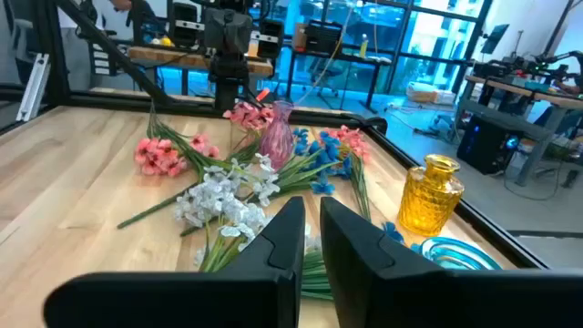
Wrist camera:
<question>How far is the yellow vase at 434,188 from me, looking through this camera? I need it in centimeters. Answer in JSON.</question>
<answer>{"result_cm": 37.4}</answer>
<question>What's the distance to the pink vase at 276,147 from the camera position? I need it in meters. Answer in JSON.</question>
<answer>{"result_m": 0.502}</answer>
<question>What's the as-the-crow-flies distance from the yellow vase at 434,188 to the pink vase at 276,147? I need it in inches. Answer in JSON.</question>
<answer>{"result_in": 9.8}</answer>
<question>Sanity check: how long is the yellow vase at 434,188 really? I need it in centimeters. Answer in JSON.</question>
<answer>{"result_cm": 10.7}</answer>
